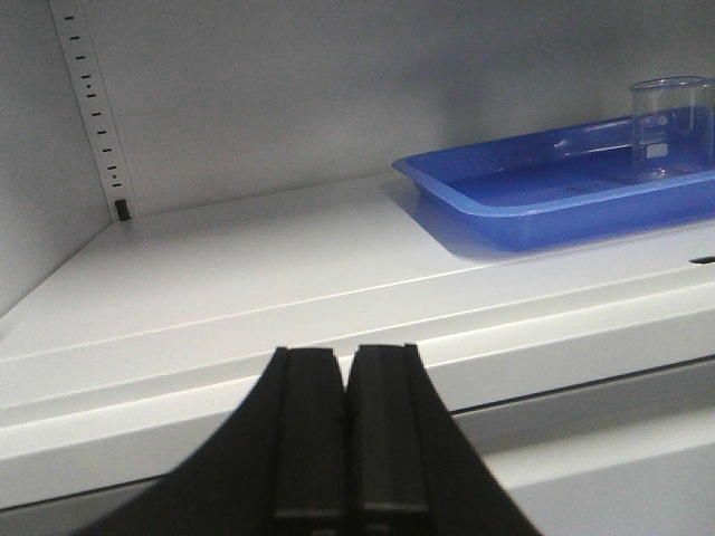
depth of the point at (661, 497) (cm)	26.6
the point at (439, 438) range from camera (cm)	8.3
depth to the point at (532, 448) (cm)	26.1
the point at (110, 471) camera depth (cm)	22.9
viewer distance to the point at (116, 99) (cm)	60.2
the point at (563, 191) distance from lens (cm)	45.3
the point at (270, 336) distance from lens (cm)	27.8
